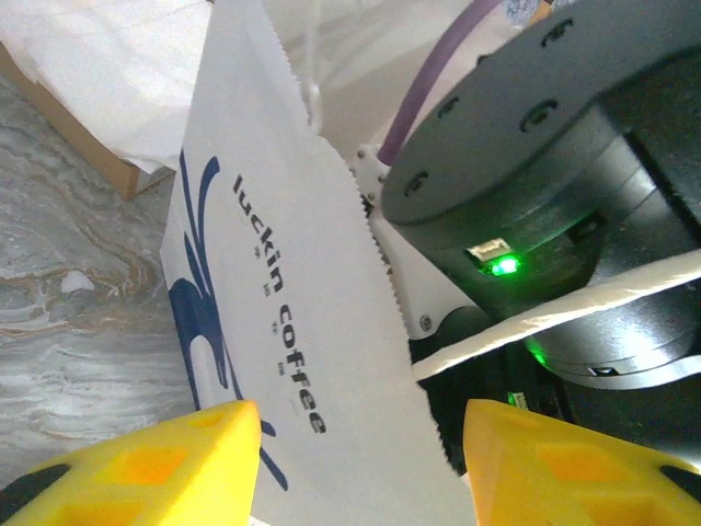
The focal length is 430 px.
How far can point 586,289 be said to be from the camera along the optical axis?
2.92 inches

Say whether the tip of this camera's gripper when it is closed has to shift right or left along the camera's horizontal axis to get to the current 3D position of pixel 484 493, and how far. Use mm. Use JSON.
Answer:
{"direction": "right", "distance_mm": 23}

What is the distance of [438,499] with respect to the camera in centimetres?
11.5

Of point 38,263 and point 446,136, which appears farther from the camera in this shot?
point 38,263

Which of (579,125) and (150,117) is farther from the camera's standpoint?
(150,117)

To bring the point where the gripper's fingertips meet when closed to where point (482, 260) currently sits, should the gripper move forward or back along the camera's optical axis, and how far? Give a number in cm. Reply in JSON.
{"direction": "back", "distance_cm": 1.8}

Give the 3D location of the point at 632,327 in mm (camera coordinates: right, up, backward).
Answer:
(51, -12, -78)

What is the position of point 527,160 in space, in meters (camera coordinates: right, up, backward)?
(0.025, 0.015, -0.063)

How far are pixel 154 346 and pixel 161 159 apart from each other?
0.15m

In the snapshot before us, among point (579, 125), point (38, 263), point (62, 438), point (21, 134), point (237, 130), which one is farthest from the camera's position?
point (21, 134)

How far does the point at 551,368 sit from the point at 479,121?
0.201 ft

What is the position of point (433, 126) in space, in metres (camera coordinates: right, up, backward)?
(0.018, 0.031, -0.099)

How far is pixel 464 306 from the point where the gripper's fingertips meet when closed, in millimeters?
90

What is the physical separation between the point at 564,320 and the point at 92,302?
0.35 meters

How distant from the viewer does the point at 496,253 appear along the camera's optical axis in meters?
0.07

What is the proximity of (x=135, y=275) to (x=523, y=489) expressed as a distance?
1.188ft

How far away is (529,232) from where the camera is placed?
0.223 ft

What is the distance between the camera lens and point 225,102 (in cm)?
15.3

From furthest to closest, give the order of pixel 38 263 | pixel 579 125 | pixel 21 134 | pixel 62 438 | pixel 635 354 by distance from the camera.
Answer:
pixel 21 134 → pixel 38 263 → pixel 62 438 → pixel 635 354 → pixel 579 125

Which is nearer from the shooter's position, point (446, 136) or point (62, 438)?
point (446, 136)

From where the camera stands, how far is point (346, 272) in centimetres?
12.2

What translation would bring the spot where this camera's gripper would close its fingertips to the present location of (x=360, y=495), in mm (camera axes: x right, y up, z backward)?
(0, -42, -48)

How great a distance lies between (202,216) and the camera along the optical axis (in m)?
0.20

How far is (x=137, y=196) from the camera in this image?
0.38 meters

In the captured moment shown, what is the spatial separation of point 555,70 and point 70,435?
36.3cm

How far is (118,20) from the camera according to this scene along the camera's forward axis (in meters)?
0.40
